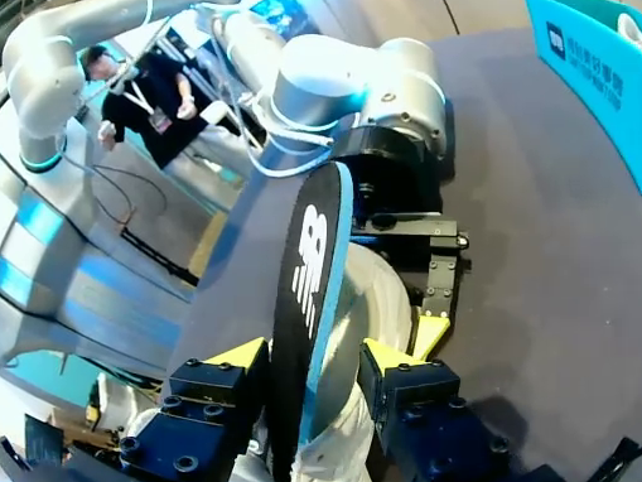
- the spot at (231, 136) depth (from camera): 128.0 centimetres
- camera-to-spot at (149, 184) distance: 191.4 centimetres
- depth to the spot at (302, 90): 26.4 centimetres
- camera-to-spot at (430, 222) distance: 18.7 centimetres
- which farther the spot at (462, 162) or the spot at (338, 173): the spot at (462, 162)
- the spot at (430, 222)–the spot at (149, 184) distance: 237.6 centimetres
